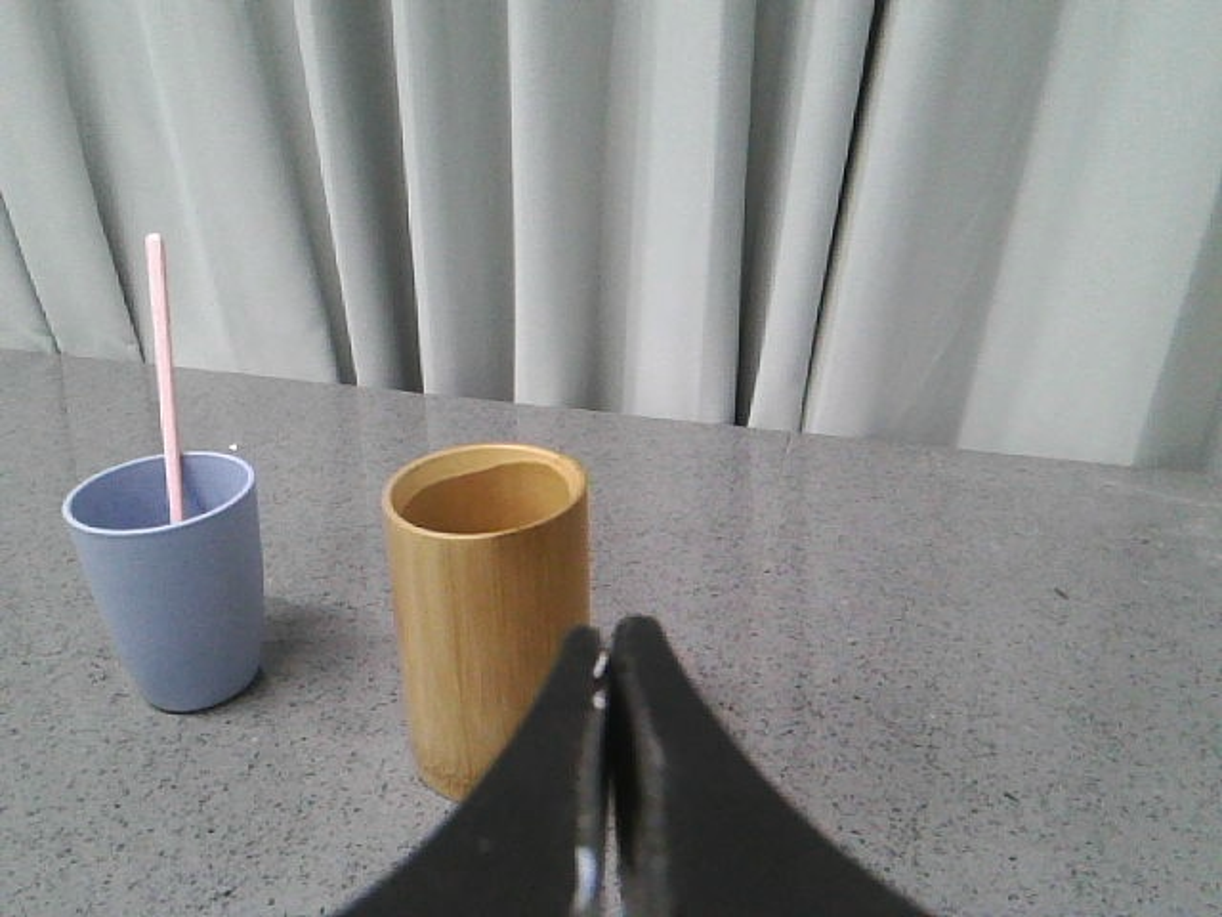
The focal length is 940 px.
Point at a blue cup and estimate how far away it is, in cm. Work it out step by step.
Location: (176, 587)
Endpoints: (155, 455), (180, 712)
Span in pixels = √((180 − 155)² + (712 − 455)²) = 258 px
Physical span ≈ 12.0 cm
Depth = focal length × physical span / span in pixels = 940 × 12.0 / 258 = 43.7 cm
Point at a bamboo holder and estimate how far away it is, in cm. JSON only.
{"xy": [485, 501], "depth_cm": 41.2}
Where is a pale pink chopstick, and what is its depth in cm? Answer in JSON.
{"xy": [155, 249], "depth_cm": 45.2}
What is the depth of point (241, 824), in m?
0.381
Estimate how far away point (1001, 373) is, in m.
0.712
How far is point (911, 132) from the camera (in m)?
0.628
